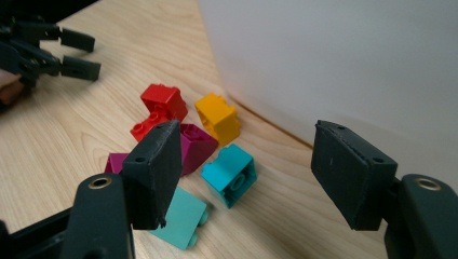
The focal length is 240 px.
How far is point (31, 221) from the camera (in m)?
0.19
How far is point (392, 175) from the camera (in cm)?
7.0
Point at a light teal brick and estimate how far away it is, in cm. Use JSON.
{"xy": [180, 215], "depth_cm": 14.7}
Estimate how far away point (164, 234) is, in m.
0.14
